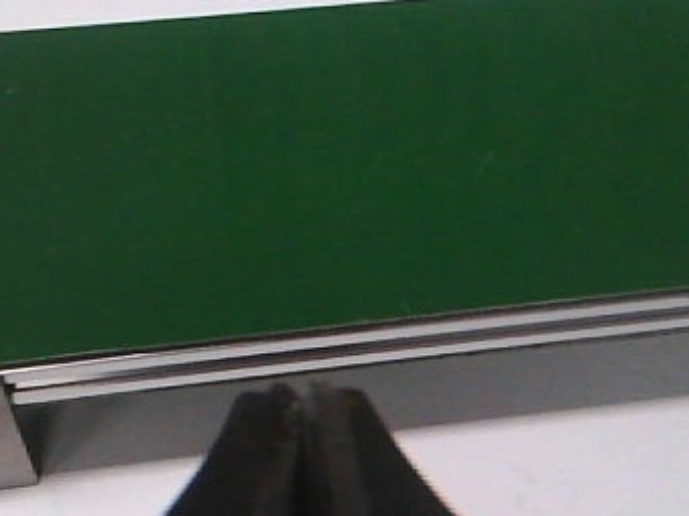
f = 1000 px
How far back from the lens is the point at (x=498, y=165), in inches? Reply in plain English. Roughly 13.9 inches.
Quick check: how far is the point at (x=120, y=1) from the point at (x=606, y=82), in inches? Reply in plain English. Just about 9.8 inches.
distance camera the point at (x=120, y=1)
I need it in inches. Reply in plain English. Its depth is about 19.6 inches.
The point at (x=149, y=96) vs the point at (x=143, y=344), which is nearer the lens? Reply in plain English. The point at (x=143, y=344) is closer to the camera.
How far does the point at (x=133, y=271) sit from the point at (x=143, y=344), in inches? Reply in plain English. It comes to 1.1 inches.
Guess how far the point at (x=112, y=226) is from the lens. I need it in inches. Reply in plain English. About 12.8 inches from the camera.
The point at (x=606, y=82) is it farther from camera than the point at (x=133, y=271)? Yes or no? Yes.
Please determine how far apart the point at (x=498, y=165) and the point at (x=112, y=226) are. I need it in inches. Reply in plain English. About 5.3 inches.
